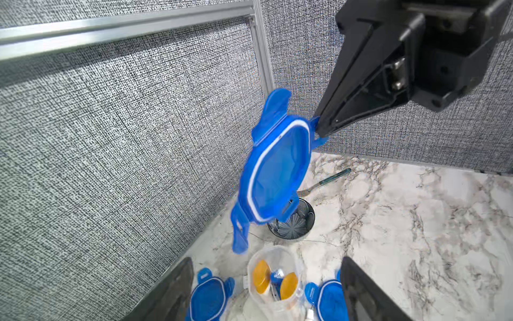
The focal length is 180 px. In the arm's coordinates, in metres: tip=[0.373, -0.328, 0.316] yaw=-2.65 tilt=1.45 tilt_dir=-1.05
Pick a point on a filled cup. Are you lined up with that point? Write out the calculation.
Filled cup: at (273, 280)
Spot straight below the gripper: below the picture
Error right in the picture ≈ -0.021 m
Error up in the picture ≈ 0.070 m
Picture right, in the arm's axes = (cos(yaw), sin(yaw)) = (cos(-2.65), sin(-2.65)) = (-0.882, -0.472)
Picture up, in the arm's axes = (-sin(yaw), cos(yaw)) = (0.472, -0.882)
Move = error right × picture right + error up × picture up = -0.021 × (-0.882, -0.472) + 0.070 × (0.472, -0.882) = (0.052, -0.052) m
Target = tip + move = (0.373, -0.328) + (0.052, -0.052) = (0.425, -0.380) m
Distance to move = √(0.052² + (-0.052)²) = 0.074 m
Lined up (within 0.02 m)? 0.074 ≥ 0.02, so no
